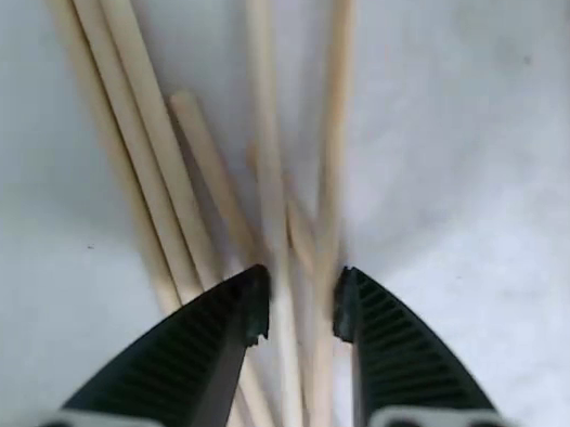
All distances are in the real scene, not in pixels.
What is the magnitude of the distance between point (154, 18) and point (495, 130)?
8.4 cm

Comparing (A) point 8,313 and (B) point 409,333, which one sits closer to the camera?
(B) point 409,333

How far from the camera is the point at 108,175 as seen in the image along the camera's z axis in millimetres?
121

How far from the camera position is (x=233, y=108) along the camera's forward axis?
4.62 inches

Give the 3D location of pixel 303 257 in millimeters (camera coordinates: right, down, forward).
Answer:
(5, 12, 131)

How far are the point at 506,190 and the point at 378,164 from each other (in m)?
0.033

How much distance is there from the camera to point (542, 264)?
5.19 inches

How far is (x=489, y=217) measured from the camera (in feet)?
0.414

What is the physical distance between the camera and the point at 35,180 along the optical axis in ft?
0.399

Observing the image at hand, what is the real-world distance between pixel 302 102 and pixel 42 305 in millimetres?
90

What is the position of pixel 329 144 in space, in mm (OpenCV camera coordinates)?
(11, -17, 119)

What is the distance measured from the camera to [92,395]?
0.087 m

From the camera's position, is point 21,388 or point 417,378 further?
point 21,388

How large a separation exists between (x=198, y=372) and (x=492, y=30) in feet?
0.313

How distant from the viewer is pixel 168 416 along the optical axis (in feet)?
0.273

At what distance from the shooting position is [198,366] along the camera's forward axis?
0.094 metres

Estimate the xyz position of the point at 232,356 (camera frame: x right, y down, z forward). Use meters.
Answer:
(-0.011, 0.031, 0.108)

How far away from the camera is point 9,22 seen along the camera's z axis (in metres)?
0.107

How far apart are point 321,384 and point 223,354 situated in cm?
5.0
